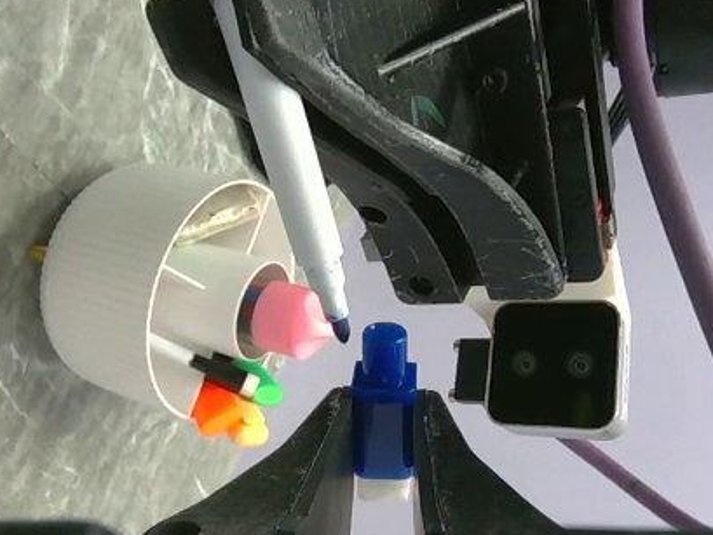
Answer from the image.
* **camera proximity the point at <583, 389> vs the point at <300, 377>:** point at <583, 389>
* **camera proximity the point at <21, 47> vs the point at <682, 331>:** point at <21, 47>
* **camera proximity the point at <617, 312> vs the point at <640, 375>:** point at <617, 312>
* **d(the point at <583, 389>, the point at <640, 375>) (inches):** 19.1
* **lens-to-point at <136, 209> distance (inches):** 15.1
